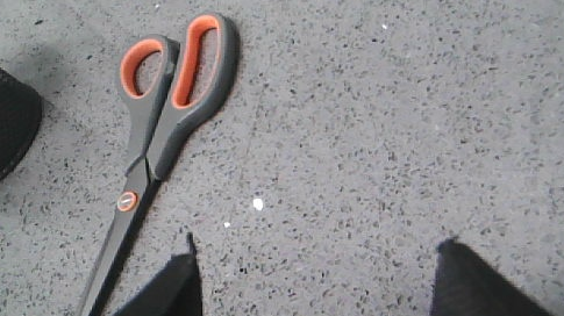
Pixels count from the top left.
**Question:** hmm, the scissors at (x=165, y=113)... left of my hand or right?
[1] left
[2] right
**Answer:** 1

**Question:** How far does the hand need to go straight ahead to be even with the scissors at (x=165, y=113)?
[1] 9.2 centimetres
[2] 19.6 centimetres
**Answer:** 2

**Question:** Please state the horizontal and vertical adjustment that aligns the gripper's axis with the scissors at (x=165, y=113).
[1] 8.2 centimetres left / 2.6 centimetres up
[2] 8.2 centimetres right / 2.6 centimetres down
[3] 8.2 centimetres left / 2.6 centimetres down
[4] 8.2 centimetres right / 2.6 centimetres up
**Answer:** 3

